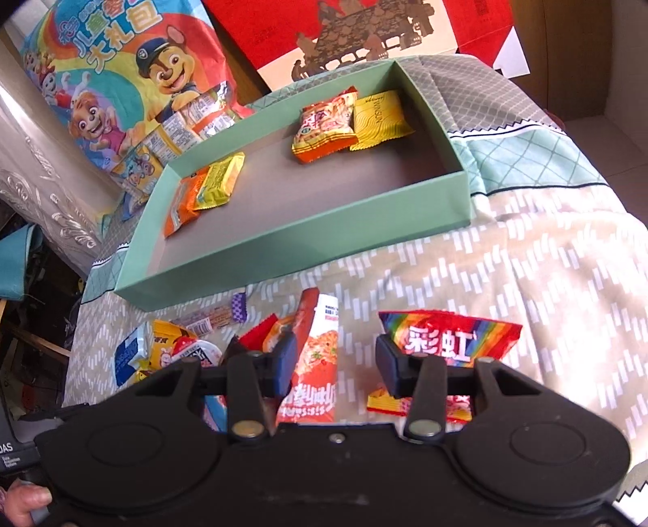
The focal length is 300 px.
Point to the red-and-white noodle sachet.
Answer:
[319, 365]

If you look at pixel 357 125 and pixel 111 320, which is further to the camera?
pixel 111 320

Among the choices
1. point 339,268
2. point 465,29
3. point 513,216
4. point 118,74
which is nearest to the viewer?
point 513,216

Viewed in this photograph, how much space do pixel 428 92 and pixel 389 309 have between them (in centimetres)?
30.7

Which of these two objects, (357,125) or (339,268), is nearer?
(339,268)

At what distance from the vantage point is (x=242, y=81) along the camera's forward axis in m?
0.482

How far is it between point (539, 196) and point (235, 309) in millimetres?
291

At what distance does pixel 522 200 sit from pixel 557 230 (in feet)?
0.145

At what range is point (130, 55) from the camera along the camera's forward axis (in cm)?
32.2

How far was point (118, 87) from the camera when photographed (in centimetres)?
35.9

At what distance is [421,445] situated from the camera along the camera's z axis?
1.99 inches

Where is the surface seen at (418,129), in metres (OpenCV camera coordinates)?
(0.092, -0.151, 0.297)

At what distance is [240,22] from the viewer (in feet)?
1.160

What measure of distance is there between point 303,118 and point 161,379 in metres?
0.308

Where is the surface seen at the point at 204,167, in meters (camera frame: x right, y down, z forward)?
(-0.203, -0.155, 0.420)

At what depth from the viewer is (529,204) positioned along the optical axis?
209 millimetres

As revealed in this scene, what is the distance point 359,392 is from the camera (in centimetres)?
19.3

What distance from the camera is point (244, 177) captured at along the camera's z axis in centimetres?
38.2
